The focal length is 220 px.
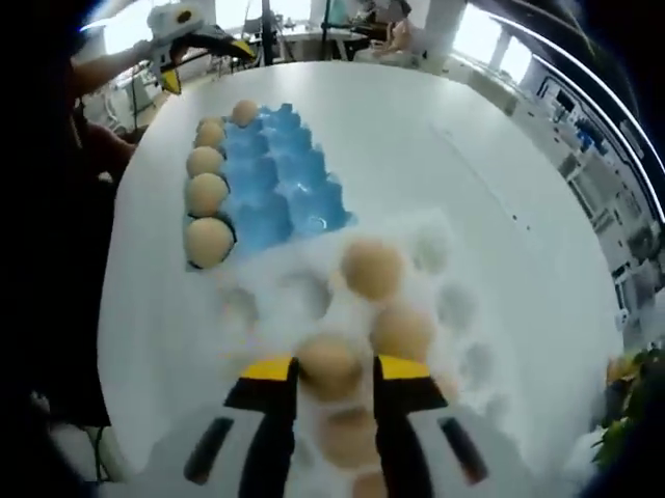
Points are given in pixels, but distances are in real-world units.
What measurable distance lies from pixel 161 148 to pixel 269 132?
23.0 cm

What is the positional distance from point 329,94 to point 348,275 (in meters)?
0.38

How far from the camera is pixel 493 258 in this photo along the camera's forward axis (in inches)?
7.96

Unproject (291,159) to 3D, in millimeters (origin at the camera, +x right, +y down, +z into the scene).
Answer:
(-44, -97, 202)

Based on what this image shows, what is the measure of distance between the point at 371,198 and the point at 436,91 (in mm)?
551

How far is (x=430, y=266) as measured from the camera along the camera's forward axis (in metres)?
0.16

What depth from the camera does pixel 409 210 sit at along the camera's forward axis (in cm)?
21.7

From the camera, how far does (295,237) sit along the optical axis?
0.517 ft

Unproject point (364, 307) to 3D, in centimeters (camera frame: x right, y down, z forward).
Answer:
(1.9, 3.4, 13.8)

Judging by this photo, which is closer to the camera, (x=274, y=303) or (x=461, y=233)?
(x=274, y=303)

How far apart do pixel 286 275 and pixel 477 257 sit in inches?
7.67

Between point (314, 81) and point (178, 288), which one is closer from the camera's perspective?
point (178, 288)

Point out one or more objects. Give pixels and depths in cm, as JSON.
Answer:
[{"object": "blue egg tray", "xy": [281, 176], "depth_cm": 18.6}, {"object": "white tray", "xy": [447, 249], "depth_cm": 17.2}]

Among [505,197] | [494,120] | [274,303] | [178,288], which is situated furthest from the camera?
[494,120]

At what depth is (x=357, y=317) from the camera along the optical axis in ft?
0.45

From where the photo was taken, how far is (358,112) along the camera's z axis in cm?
31.0

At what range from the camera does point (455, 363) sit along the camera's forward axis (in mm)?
127

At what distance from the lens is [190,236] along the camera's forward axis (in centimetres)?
13.4
